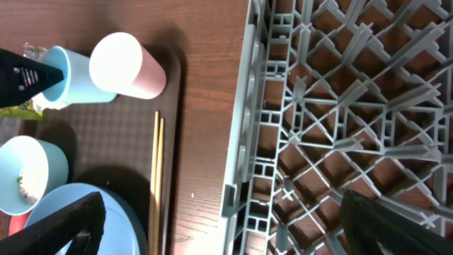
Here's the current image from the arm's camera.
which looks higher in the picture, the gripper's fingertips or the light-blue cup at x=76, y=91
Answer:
The light-blue cup at x=76, y=91
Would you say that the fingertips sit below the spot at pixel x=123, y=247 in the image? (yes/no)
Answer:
No
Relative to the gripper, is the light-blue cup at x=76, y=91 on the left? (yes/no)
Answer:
Yes
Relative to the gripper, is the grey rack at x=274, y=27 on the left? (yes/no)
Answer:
No
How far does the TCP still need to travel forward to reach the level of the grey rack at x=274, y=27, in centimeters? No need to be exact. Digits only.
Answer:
26
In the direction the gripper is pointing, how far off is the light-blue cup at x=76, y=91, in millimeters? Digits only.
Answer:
223
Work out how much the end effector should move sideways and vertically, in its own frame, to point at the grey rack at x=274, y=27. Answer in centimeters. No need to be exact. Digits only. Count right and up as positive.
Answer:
[7, 6]
